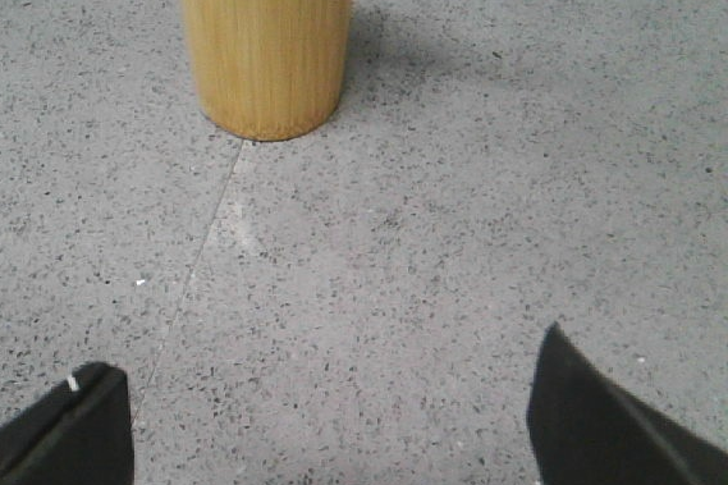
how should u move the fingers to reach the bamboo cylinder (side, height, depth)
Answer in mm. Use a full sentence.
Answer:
For the jaws to reach the bamboo cylinder, they need to travel 24 mm to the left, 68 mm up and 173 mm forward.
